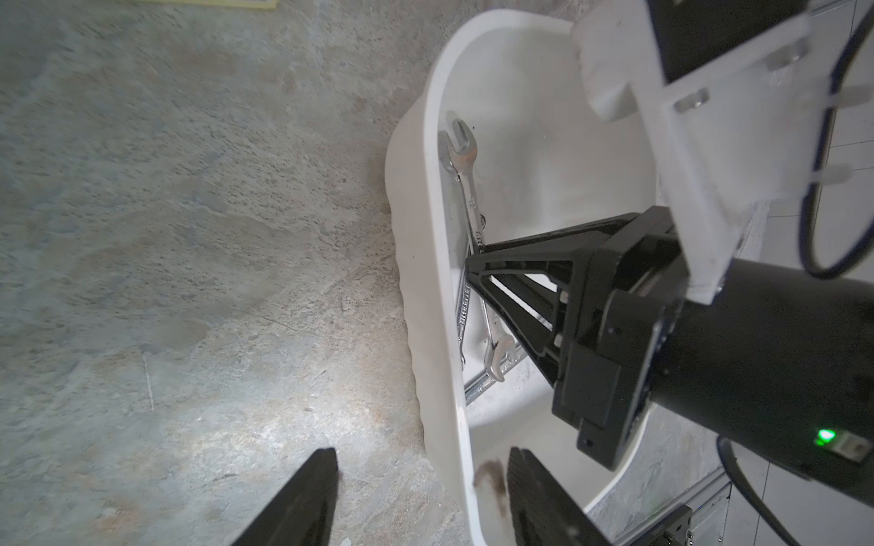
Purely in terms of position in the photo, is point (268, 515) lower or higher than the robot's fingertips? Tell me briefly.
In the photo, point (268, 515) appears lower than the robot's fingertips.

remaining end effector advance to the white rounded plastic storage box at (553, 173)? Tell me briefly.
The white rounded plastic storage box is 16.0 cm ahead.

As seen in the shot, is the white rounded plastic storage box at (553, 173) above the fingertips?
Yes.

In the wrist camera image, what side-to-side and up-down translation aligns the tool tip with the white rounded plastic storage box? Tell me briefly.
Shift 8.8 cm to the right and 5.3 cm up.

